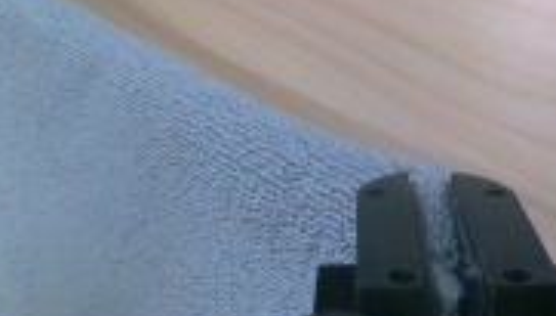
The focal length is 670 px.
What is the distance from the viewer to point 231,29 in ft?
0.98

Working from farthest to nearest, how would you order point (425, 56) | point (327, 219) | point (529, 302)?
point (425, 56) → point (327, 219) → point (529, 302)

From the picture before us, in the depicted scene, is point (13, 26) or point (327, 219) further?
point (13, 26)

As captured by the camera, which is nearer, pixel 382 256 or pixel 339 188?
pixel 382 256

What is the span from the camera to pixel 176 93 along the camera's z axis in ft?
0.73

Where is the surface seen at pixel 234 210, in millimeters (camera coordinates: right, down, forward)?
(-11, 15, 190)

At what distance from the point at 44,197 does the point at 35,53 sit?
62 millimetres

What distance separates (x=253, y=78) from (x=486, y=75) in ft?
0.30

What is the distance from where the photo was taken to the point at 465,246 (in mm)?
87

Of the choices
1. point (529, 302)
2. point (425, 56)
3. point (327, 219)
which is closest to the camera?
point (529, 302)

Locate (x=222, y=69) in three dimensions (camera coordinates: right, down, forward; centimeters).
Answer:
(-2.1, -3.6, 28.2)

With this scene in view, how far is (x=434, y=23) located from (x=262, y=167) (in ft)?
0.35

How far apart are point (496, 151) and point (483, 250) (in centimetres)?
12.9

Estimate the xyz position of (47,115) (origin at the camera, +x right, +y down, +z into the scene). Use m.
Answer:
(-0.079, -0.015, 0.247)

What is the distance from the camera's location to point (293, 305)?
0.17m

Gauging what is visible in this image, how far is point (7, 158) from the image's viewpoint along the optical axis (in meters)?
0.25

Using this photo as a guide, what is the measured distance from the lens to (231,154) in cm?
19.8

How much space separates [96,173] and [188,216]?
0.141 feet

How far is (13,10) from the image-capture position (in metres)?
0.28

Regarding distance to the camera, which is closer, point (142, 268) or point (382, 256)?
point (382, 256)

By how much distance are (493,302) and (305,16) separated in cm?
22.4

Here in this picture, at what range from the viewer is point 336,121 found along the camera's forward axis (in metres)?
0.24

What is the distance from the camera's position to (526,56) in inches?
8.83
